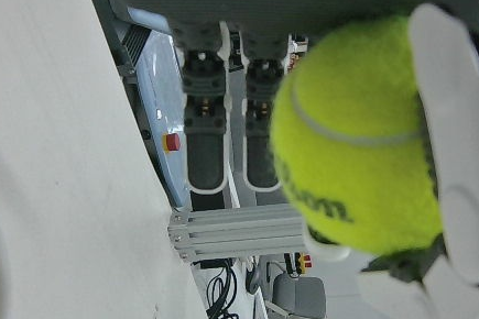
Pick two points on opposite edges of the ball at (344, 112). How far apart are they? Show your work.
True size ≈ 4.8 cm
Opposite edges: (330, 33), (369, 253)
Apparent size = sqrt((369 - 330)^2 + (253 - 33)^2) = 223 px
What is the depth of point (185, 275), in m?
0.70
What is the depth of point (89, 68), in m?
0.48
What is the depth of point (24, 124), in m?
0.37
